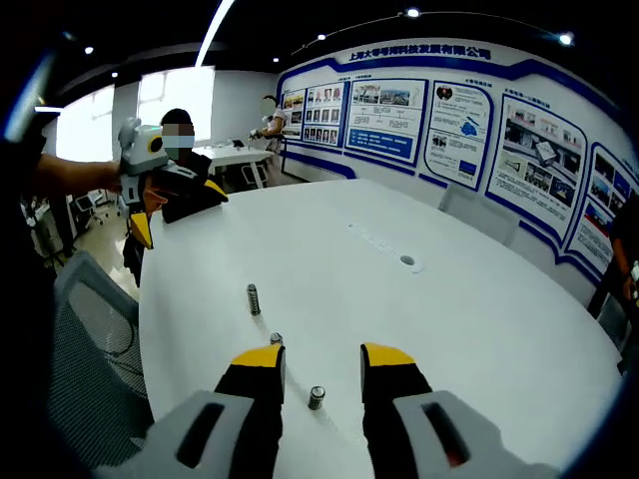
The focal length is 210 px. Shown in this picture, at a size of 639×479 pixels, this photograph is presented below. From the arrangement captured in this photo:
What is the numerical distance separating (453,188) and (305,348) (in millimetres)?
1013

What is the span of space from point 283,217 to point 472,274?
0.598m

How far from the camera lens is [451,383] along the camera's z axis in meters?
0.223

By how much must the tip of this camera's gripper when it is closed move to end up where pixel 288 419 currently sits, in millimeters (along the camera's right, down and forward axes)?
(-45, 141, 58)

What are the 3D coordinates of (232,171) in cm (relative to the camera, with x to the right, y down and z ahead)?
(-118.7, -99.4, 244.6)

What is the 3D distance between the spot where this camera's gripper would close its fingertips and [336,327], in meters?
0.205

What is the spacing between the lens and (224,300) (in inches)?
13.24

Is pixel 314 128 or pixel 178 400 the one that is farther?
pixel 314 128

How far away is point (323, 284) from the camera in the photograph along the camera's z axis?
1.327ft

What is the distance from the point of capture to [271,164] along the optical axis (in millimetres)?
2485

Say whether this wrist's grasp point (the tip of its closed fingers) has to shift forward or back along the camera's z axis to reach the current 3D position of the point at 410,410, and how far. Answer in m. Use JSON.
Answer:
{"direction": "back", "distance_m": 0.081}

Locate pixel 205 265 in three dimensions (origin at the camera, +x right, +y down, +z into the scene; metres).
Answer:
(-0.258, 0.041, 0.410)

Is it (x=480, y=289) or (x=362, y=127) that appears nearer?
(x=480, y=289)

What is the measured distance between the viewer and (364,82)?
2128 mm

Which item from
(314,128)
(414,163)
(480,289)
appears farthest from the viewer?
(314,128)

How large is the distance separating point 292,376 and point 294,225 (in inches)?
17.70

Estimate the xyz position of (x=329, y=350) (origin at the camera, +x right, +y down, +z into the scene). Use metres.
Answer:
(0.010, 0.150, 0.279)

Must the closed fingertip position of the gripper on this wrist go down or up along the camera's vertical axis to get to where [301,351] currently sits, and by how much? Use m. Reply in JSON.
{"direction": "down", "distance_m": 0.087}

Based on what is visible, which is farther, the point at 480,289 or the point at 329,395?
the point at 480,289

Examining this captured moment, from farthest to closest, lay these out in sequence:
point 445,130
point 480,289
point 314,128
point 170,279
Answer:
point 314,128, point 445,130, point 480,289, point 170,279

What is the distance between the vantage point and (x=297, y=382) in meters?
0.230

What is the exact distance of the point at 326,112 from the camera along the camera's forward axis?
9.370ft

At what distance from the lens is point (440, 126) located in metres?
1.647

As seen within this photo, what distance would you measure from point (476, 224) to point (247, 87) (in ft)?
16.040

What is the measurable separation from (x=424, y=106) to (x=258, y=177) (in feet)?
6.541

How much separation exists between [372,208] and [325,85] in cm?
307.3

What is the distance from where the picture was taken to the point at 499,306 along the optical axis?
0.367m
